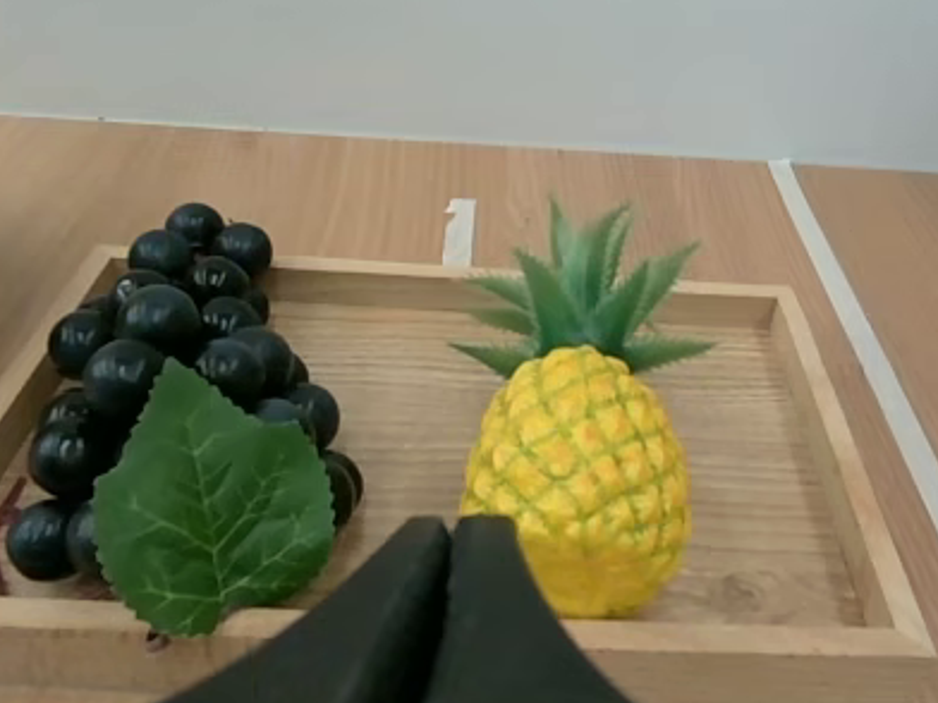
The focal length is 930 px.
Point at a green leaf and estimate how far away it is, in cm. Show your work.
Pixel: (216, 503)
Endpoints: (157, 631), (263, 419)
Span in the image = √((263 − 157)² + (631 − 419)²) = 237 px
Physical span ≈ 5.2 cm
Distance from the camera = focal length × physical span / span in the image = 930 × 5.2 / 237 = 20.4 cm
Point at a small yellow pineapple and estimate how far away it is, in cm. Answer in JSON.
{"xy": [577, 469], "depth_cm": 21.3}
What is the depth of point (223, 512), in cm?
21.8
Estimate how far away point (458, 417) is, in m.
0.31
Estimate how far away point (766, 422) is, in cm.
31.6
